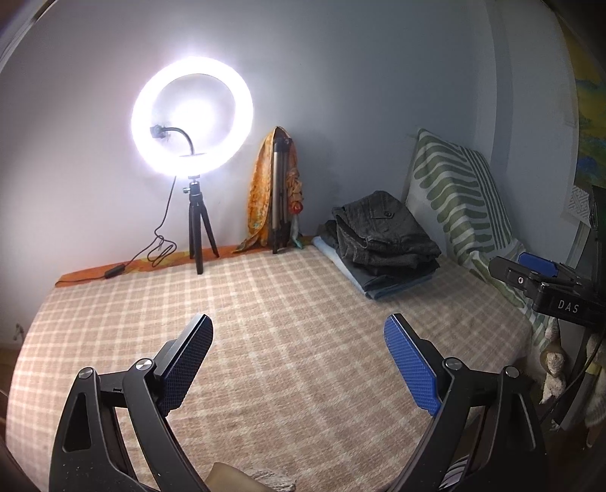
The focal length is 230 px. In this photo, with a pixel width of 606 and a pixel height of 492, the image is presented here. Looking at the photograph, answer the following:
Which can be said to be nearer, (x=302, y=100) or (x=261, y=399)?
(x=261, y=399)

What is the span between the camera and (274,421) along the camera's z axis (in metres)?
0.23

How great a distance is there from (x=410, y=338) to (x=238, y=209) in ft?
1.86

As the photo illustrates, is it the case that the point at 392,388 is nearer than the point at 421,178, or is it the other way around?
the point at 392,388

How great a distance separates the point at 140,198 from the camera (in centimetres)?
44.4

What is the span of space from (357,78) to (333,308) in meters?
0.63

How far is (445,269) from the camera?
0.59 m

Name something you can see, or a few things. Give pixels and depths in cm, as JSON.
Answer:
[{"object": "small tripod", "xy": [197, 217], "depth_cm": 47.5}, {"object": "checked bedspread", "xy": [273, 325], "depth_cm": 38.5}, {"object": "orange cloth", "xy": [259, 189], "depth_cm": 56.0}, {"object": "green-striped cushion", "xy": [458, 204], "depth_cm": 62.6}]

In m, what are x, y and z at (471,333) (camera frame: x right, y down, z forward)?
(0.360, 0.172, 0.362)

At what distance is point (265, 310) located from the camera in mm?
415

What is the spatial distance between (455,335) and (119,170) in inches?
31.65

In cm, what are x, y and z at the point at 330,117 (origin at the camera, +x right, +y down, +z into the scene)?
(8.9, -36.8, 56.3)

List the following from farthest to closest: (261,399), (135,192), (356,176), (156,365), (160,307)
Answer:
1. (356,176)
2. (135,192)
3. (160,307)
4. (261,399)
5. (156,365)

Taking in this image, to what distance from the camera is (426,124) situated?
2.287 feet

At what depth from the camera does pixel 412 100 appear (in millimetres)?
625

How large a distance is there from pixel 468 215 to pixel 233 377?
0.80m

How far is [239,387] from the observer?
0.27m

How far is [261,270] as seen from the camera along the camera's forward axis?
0.53 metres
